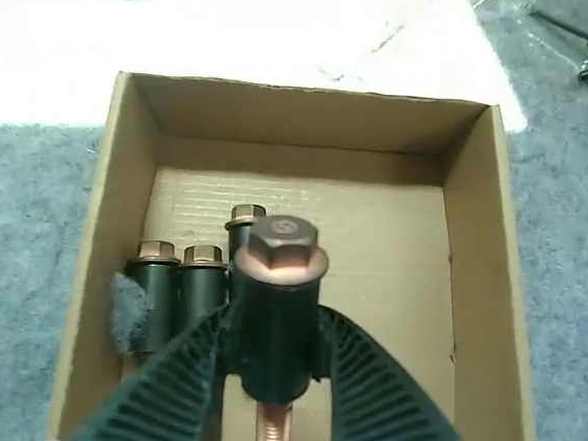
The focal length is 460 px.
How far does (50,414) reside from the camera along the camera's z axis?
0.137 m

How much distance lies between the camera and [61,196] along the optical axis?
0.211 metres

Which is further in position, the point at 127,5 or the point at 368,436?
the point at 127,5

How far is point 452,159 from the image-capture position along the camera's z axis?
0.214m

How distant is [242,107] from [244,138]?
0.026 metres

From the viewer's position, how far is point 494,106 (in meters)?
0.182

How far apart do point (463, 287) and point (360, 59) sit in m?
0.130

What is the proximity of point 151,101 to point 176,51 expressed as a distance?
5.9 cm

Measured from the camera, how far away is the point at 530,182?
0.231 meters

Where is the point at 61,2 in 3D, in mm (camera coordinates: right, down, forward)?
(-120, -112, 244)

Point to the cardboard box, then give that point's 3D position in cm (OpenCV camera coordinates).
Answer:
[477, 247], at (7.4, 1.1, 18.7)

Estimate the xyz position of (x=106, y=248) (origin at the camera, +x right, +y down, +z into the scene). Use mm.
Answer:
(-66, 10, 164)

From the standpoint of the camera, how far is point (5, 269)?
0.653 feet

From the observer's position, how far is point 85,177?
21.4cm

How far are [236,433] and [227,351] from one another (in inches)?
3.79

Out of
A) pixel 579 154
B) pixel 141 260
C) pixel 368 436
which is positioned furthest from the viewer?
pixel 579 154

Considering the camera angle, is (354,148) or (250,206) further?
(354,148)

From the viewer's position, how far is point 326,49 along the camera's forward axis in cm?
24.7
